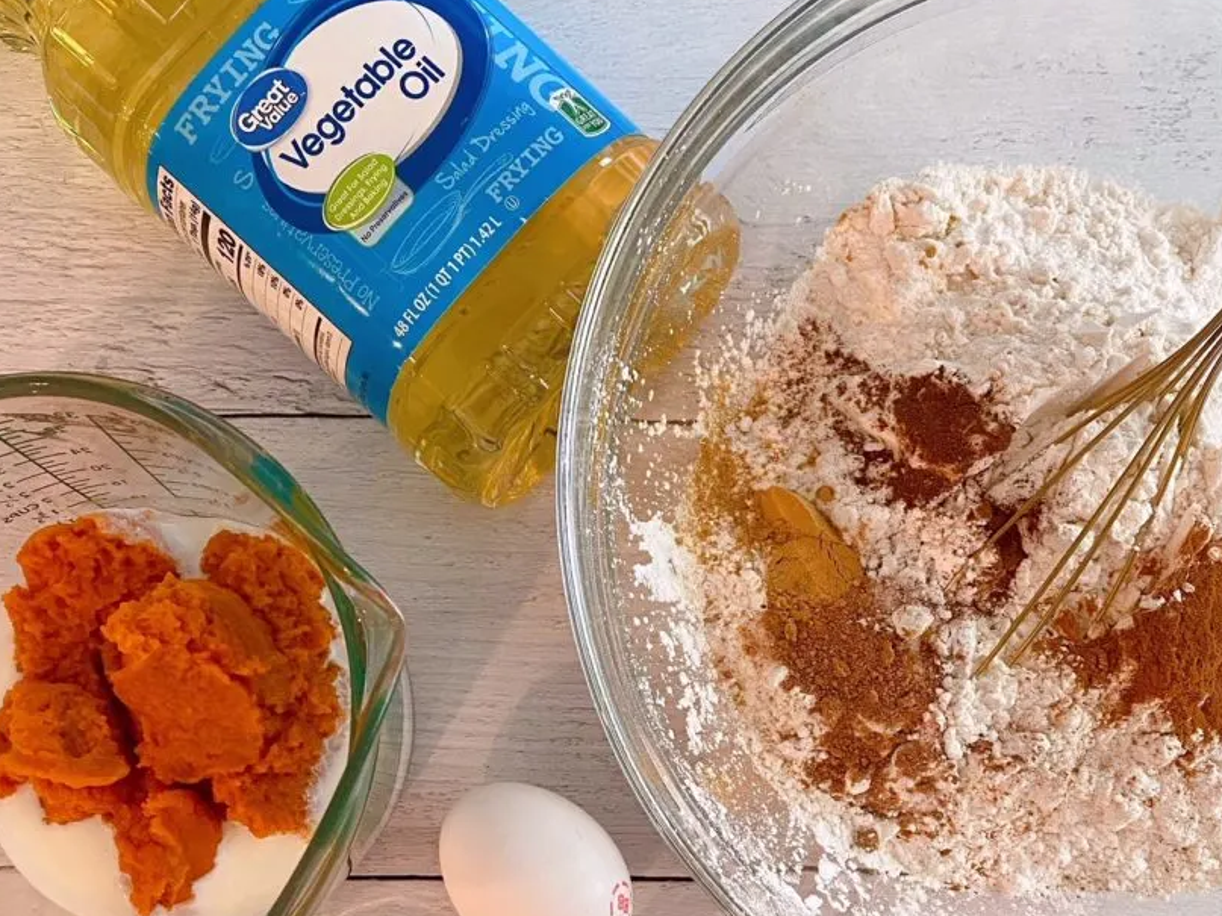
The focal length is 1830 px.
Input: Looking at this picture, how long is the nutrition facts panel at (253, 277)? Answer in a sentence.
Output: I'd guess 0.064 m.
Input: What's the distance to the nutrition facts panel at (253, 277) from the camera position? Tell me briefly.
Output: Close to 0.446 m.
